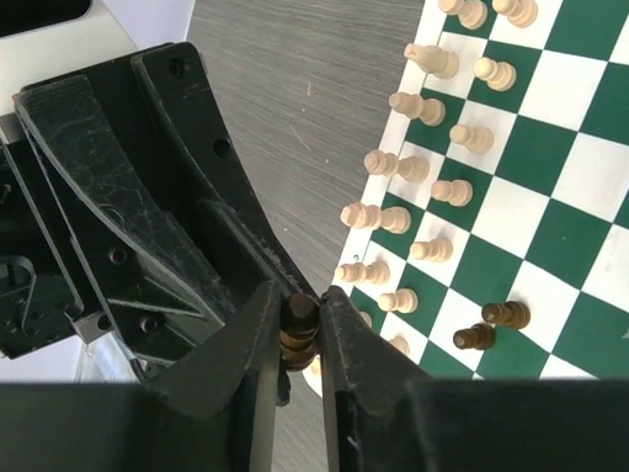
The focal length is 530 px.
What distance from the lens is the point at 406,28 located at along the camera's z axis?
0.37m

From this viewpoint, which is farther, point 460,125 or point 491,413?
point 460,125

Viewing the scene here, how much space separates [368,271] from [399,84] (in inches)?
5.25

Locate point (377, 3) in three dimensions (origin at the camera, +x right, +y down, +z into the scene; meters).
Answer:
(0.046, -0.172, 0.390)

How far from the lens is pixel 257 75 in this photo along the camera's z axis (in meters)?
0.50

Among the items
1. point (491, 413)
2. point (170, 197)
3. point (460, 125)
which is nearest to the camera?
point (491, 413)

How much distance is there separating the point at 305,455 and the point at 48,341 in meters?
0.23

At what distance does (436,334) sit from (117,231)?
23.3cm

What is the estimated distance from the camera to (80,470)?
0.101 ft

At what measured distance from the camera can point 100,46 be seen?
188 millimetres

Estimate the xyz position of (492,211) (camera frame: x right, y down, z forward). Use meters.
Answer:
(0.105, -0.015, 0.315)

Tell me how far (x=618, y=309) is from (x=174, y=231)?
0.718 feet

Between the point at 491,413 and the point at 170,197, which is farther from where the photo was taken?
the point at 170,197

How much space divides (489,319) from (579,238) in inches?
2.51

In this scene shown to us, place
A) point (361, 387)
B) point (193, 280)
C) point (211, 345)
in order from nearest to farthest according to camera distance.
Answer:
point (361, 387)
point (211, 345)
point (193, 280)

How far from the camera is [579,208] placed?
278mm

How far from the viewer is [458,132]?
11.97 inches

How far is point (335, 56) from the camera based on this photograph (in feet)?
1.39

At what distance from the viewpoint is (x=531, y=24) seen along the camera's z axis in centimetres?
30.0

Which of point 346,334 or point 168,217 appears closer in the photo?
point 346,334

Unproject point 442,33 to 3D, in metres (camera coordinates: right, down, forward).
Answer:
(0.084, -0.132, 0.345)

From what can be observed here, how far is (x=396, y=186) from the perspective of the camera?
0.37 m
